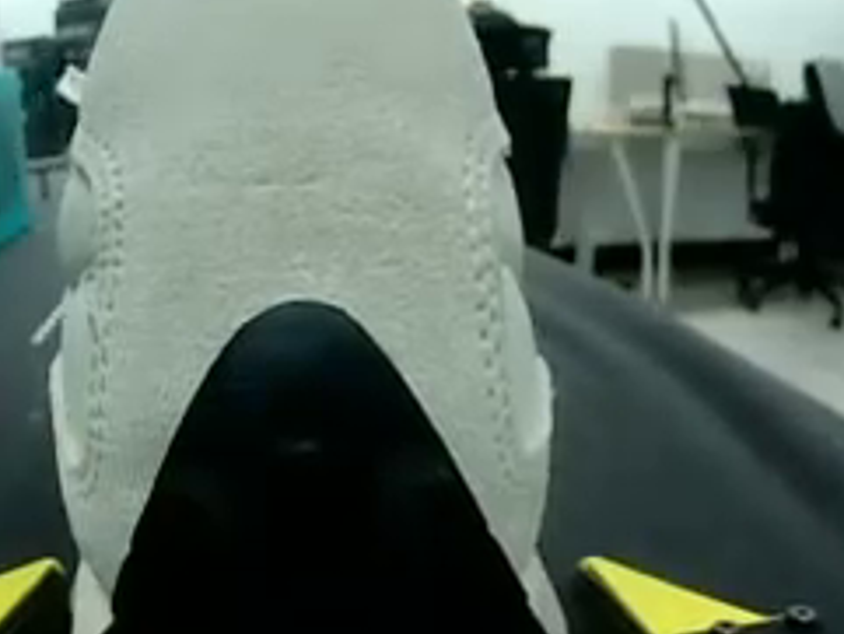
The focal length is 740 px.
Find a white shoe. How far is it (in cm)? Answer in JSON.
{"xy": [295, 138], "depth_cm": 9.7}
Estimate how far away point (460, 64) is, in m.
0.103
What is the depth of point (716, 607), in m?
0.082
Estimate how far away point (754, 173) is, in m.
2.954
